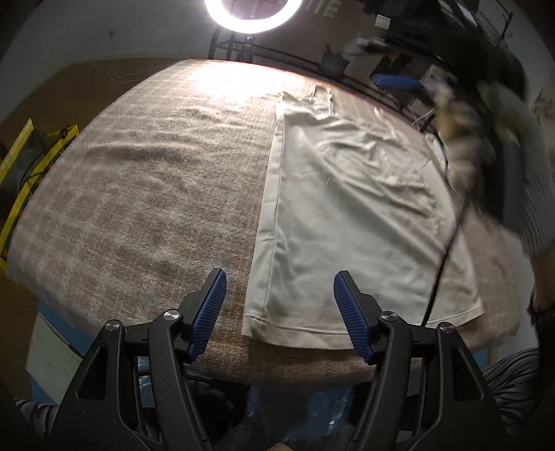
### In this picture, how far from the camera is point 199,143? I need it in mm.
246 millimetres.

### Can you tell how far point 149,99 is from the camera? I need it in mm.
295 millimetres.

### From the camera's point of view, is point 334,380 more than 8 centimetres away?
Yes.

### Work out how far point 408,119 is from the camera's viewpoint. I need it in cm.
99.5 centimetres.

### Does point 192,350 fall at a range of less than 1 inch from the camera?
No.

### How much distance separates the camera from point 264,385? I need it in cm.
12.3 centimetres.

